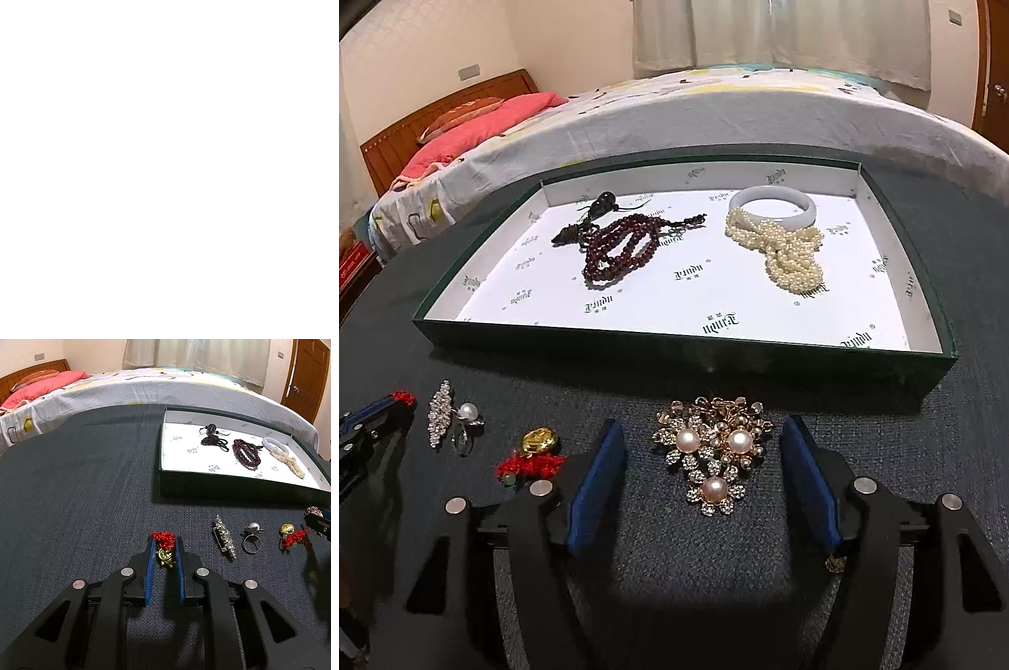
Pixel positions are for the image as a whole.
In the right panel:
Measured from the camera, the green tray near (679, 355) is 12cm away.
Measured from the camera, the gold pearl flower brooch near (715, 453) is 12cm away.
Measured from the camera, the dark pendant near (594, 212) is 27cm away.
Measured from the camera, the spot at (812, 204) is 21cm away.
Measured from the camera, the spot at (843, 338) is 14cm away.
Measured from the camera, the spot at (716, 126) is 40cm away.
